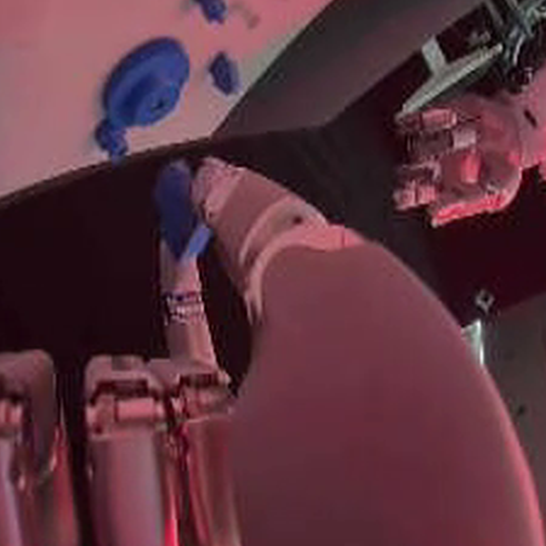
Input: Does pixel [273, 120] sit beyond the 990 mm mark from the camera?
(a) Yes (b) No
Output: (b) No
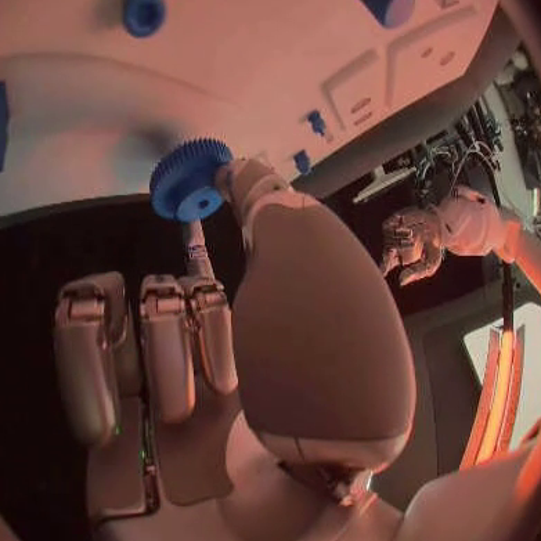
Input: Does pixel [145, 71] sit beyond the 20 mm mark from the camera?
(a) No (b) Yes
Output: (b) Yes
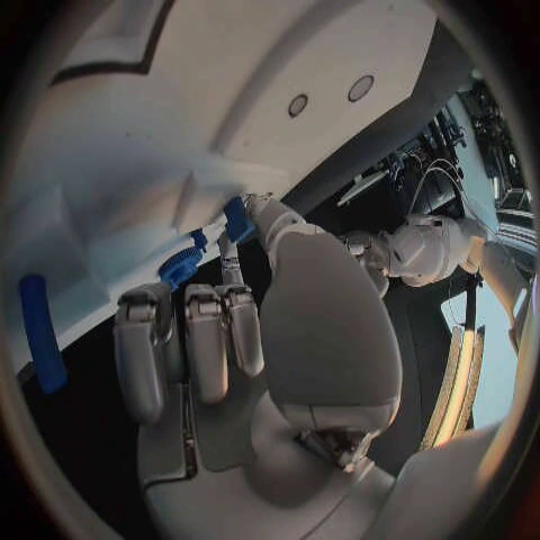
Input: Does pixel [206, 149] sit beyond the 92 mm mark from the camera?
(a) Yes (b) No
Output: (b) No
